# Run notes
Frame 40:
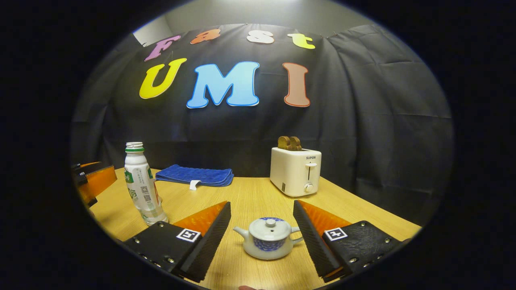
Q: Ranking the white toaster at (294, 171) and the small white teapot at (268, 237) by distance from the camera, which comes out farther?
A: In this photo, of the white toaster at (294, 171) and the small white teapot at (268, 237), the more distant one is the white toaster.
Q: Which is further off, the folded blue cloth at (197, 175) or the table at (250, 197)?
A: Of the folded blue cloth at (197, 175) and the table at (250, 197), the one farther from the camera is the folded blue cloth.
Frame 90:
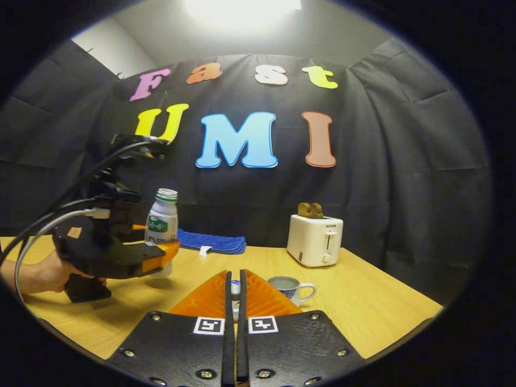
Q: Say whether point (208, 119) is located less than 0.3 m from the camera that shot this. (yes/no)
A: no
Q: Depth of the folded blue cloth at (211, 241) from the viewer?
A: The photo places the folded blue cloth at (211, 241) at a depth of 0.636 m.
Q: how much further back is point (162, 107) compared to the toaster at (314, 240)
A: Behind the toaster at (314, 240), at a greater camera distance, sits point (162, 107), by 0.305 m.
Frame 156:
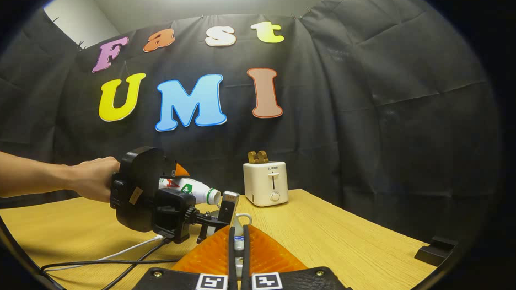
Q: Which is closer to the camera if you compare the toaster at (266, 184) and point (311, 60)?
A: In the depth comparison of the toaster at (266, 184) and point (311, 60), the closer one is the toaster at (266, 184).
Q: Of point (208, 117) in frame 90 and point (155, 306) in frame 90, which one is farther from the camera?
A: Of the two, point (155, 306) in frame 90 and point (208, 117) in frame 90, the farther is point (208, 117) in frame 90.
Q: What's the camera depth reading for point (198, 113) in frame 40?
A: As far as I can tell, point (198, 113) in frame 40 is 0.553 m from the camera.
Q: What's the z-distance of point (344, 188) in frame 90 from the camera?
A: The range from the camera to point (344, 188) in frame 90 is 0.706 m.
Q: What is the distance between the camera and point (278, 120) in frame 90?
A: The distance from the camera to point (278, 120) in frame 90 is 0.741 m.
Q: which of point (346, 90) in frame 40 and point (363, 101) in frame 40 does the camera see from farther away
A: Of point (346, 90) in frame 40 and point (363, 101) in frame 40, the camera is farther from point (346, 90) in frame 40.
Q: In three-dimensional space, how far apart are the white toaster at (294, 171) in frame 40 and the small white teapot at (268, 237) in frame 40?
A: distance from the white toaster at (294, 171) in frame 40 to the small white teapot at (268, 237) in frame 40 is roughly 0.259 m
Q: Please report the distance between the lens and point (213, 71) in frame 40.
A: The range from the camera to point (213, 71) in frame 40 is 0.543 m.
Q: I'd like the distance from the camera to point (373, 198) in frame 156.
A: The distance between the lens and point (373, 198) in frame 156 is 0.541 m.
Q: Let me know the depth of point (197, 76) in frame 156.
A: Point (197, 76) in frame 156 is at a depth of 0.831 m.
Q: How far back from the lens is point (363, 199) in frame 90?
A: Along the camera's viewing axis, point (363, 199) in frame 90 is 0.655 m out.
